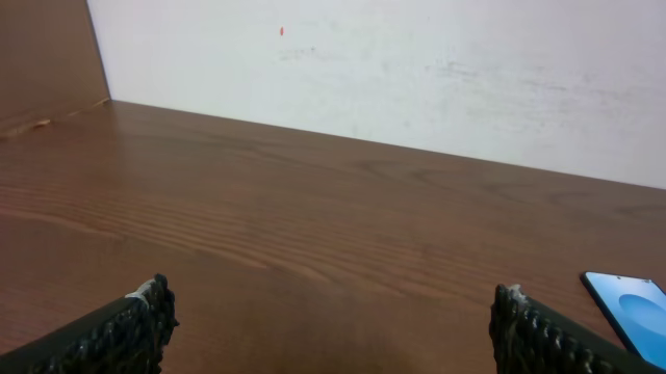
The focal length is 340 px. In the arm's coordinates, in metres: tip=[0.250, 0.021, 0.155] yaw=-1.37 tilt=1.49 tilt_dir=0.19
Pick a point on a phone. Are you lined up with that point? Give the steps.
Phone: at (630, 299)
Spot straight below the gripper: below the image
Offset right in the image ≈ 0.307 m
Offset up in the image ≈ 0.163 m
Image right, in the arm's axes = (cos(yaw), sin(yaw)) = (cos(-1.37), sin(-1.37)) = (0.199, -0.980)
Image up, in the arm's axes = (-sin(yaw), cos(yaw)) = (0.980, 0.199)
Move = offset right * image right + offset up * image up = 0.307 * (0.199, -0.980) + 0.163 * (0.980, 0.199) = (0.221, -0.268) m
Target = tip + move = (0.250, 0.021) + (0.221, -0.268) = (0.471, -0.247) m
Length of the move = sqrt(0.221^2 + (-0.268)^2) = 0.347 m
Lined up (within 0.02 m)? 0.347 >= 0.02, so no
